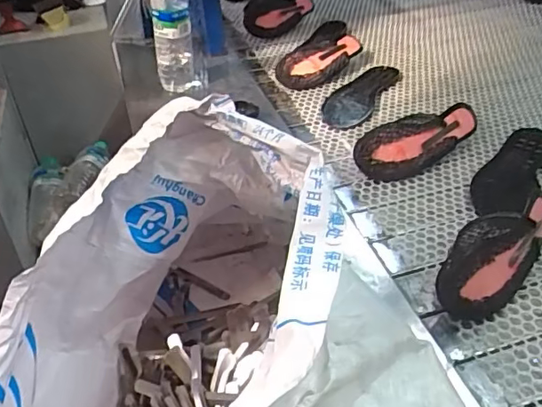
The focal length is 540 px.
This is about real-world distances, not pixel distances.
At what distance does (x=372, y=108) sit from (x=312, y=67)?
168mm

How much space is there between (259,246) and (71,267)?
24.8 centimetres

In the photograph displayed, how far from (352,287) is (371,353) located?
0.448ft

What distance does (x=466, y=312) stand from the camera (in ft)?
1.893

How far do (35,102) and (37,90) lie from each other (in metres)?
0.041

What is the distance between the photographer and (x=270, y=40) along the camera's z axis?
1.223 metres

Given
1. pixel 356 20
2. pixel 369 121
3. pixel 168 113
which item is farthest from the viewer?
pixel 356 20

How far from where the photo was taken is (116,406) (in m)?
0.488

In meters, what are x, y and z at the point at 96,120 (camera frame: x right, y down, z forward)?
(-0.353, -0.168, 1.095)

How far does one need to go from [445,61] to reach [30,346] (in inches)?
38.21

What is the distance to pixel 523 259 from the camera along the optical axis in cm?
60.8

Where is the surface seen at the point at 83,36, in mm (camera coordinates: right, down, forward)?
(-322, -287, 931)

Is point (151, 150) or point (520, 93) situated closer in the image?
point (151, 150)

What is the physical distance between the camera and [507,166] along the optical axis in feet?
2.548

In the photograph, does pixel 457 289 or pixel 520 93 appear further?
pixel 520 93

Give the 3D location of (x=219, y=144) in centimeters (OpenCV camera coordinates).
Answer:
(-4.7, -5.3, 48.4)

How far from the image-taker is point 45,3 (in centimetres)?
95.4

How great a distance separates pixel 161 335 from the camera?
22.80 inches

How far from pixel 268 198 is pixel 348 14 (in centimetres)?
93.8

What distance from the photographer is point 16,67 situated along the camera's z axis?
3.232 feet

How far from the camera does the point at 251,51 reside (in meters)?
1.204

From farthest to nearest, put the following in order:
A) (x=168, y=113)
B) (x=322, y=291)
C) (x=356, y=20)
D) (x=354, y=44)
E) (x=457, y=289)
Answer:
(x=356, y=20), (x=354, y=44), (x=457, y=289), (x=168, y=113), (x=322, y=291)

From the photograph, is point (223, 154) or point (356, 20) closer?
point (223, 154)
